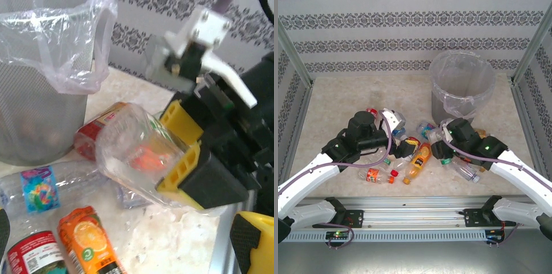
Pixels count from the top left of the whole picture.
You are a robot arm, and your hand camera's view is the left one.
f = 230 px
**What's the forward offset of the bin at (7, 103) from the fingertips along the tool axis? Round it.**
23 cm forward.

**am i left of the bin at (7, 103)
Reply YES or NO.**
NO.

